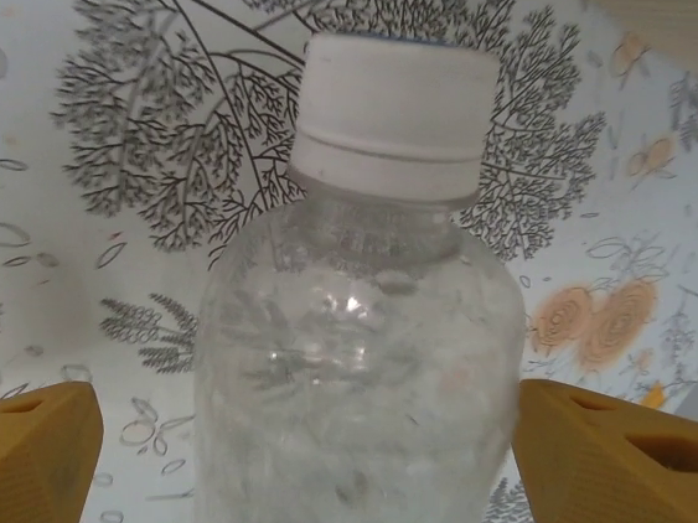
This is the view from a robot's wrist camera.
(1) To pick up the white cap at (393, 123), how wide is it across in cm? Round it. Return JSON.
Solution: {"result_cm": 3}
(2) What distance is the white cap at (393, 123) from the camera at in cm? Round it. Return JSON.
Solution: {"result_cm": 7}
